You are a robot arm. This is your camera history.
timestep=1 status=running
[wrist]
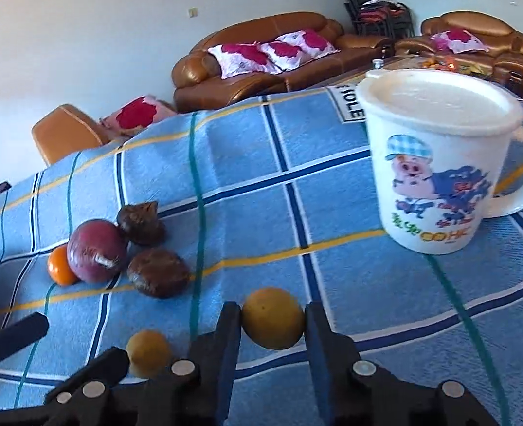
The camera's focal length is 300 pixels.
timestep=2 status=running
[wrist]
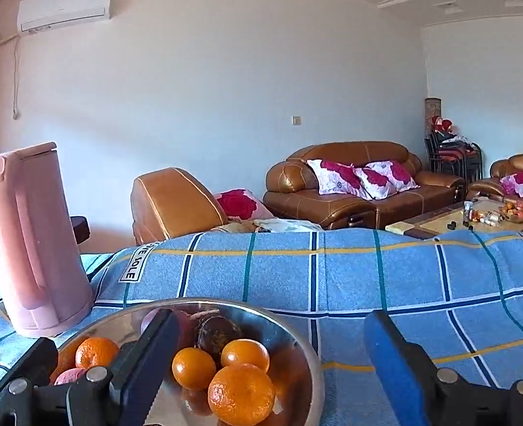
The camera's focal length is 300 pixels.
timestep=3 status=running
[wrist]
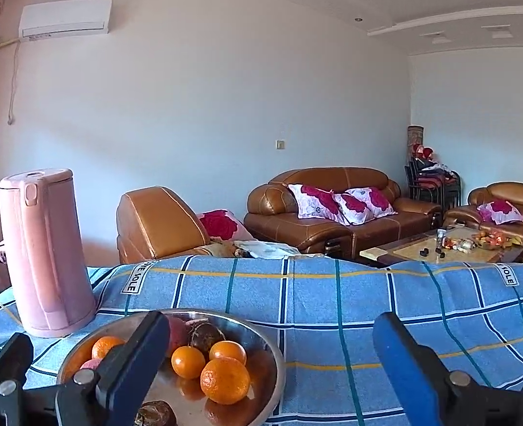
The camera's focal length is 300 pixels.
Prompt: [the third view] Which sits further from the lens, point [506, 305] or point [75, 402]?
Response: Point [506, 305], by depth.

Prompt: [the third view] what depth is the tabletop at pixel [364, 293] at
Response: About 0.39 m.

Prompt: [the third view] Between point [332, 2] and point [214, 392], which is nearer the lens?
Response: Pretty sure it's point [214, 392].

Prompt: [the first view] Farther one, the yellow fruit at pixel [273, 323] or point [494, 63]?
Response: It would be point [494, 63].

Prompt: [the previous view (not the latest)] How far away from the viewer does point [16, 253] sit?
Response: It's roughly 0.21 m from the lens.

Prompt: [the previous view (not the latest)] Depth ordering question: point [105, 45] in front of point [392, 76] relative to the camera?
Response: yes

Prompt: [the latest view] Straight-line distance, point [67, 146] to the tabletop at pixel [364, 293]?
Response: Close to 2.43 m.

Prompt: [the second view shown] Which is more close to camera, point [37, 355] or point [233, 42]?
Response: Pretty sure it's point [37, 355].

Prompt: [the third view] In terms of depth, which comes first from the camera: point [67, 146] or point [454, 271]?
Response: It's point [454, 271].

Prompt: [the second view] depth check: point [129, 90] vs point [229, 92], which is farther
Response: Point [229, 92] is further.

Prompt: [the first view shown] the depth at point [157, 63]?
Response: I'd estimate 2.28 m.

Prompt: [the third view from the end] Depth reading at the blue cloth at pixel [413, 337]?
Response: It's roughly 0.13 m from the lens.

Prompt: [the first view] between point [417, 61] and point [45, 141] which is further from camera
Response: Point [417, 61] is deeper.

